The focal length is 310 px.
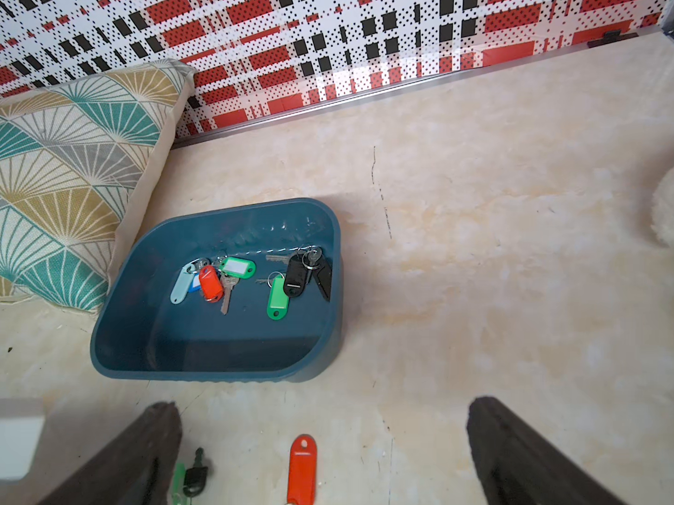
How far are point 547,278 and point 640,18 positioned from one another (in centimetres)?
42.0

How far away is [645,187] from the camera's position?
0.31m

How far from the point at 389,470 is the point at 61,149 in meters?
0.48

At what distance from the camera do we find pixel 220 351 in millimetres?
322

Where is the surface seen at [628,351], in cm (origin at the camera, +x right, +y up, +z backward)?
(21.6, -6.9, -24.5)

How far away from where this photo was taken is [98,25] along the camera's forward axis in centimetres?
45.9

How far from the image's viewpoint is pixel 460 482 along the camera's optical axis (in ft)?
0.74

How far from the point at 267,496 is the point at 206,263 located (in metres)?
0.24

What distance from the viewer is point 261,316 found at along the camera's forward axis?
13.09 inches

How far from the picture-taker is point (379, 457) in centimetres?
24.5

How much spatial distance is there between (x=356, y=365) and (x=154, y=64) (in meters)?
0.54

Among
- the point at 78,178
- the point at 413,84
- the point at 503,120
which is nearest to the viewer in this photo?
the point at 78,178

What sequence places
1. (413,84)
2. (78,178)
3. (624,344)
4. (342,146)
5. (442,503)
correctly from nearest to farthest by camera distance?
(442,503), (624,344), (78,178), (342,146), (413,84)

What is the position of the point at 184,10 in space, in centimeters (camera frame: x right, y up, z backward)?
(-23.0, 33.9, -45.0)

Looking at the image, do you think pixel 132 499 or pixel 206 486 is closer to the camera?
pixel 132 499

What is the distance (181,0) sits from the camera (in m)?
0.44

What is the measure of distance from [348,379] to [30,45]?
0.69m

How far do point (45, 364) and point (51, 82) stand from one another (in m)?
0.47

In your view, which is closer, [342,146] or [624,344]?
[624,344]

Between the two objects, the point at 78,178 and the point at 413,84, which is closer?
the point at 78,178

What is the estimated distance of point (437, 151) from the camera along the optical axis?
1.305 ft

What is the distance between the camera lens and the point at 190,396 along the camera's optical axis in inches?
12.08

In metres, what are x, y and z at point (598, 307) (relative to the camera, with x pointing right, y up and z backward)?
(0.211, -0.042, -0.265)
